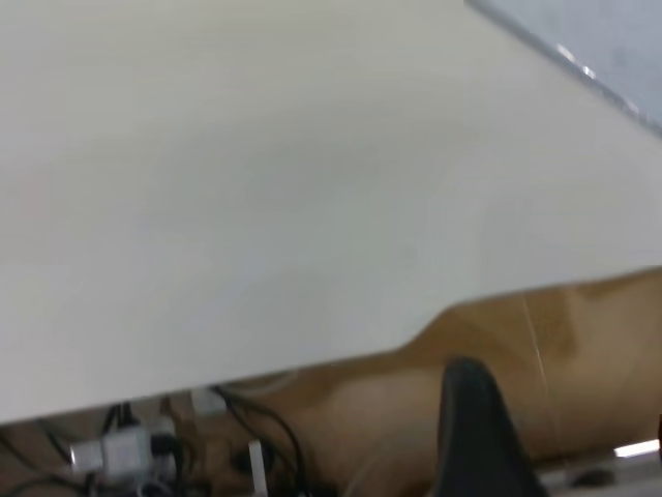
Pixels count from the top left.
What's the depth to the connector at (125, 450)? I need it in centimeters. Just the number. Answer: 97.2
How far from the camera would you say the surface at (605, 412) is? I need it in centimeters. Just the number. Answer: 118.1
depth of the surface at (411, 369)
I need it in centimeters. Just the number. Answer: 112.2
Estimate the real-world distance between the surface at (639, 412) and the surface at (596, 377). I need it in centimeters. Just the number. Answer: 9.5
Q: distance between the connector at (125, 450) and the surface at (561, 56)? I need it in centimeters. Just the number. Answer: 82.3
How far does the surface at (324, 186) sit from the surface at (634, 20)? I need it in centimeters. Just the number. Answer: 27.7
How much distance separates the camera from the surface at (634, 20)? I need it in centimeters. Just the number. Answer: 49.9
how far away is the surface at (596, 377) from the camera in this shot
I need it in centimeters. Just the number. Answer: 120.1
